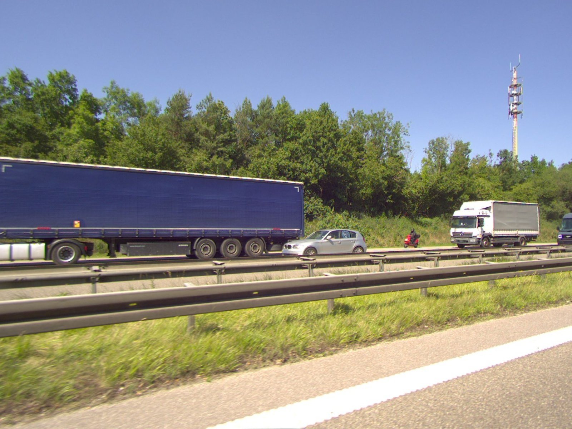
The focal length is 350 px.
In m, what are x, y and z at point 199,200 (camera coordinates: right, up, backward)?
(-4.11, 0.66, -16.80)

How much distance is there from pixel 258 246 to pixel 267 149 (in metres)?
20.4

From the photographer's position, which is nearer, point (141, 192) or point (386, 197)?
point (141, 192)

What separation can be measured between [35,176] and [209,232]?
719 centimetres

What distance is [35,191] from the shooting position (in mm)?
13621

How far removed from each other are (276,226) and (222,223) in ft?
9.98

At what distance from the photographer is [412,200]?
46.2 metres

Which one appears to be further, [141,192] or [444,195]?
[444,195]

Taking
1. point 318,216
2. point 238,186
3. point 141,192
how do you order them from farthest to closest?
point 318,216
point 238,186
point 141,192

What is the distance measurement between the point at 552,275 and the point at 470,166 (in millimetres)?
59699

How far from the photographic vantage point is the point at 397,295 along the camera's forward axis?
5.49 m

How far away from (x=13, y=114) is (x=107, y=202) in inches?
838

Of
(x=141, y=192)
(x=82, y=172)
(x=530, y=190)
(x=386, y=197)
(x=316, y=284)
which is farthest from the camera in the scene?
(x=530, y=190)

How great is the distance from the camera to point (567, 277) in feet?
25.4

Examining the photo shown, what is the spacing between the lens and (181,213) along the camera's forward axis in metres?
16.4

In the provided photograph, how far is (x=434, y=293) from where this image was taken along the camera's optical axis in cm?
590

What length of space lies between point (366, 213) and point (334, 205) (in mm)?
3845

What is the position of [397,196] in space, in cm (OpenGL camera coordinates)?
(1379, 210, -4361)

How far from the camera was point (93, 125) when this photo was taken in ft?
95.5

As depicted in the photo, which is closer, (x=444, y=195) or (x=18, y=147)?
(x=18, y=147)

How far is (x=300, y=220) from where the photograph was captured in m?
19.6

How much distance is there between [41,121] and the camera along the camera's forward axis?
1189 inches

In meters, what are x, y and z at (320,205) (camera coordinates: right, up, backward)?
(2.03, 0.51, -20.43)
